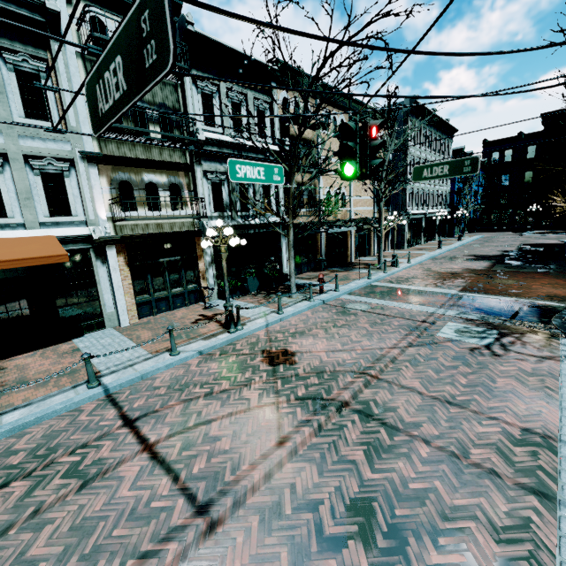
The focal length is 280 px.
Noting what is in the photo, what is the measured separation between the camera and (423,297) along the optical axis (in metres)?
12.4

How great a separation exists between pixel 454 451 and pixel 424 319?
6.07m

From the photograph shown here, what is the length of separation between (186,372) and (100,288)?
5.55 m

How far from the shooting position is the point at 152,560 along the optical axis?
3199 millimetres

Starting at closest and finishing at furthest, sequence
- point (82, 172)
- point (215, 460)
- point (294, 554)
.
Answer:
point (294, 554), point (215, 460), point (82, 172)

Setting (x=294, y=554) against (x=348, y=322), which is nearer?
(x=294, y=554)

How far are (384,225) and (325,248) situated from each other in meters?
4.35

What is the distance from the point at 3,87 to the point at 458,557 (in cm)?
1427

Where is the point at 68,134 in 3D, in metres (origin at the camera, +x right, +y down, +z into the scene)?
(-6.99, -4.83, 9.22)

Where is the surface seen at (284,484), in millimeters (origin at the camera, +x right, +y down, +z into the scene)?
(19, 2860, 4023)

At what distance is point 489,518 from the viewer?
11.2ft

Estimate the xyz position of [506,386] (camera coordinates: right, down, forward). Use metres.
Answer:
(4.64, 2.16, 5.88)

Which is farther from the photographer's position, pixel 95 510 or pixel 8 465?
pixel 8 465

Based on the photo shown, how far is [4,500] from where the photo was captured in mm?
4059

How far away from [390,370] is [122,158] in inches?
450

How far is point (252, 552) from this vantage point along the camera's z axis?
321 centimetres

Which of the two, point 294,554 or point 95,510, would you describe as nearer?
point 294,554

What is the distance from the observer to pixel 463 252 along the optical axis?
24.9 metres

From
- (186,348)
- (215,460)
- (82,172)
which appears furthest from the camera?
(82,172)

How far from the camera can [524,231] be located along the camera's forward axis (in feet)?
132

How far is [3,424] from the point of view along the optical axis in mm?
5461

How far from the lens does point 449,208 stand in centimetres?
3825

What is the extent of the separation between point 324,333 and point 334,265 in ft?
42.5
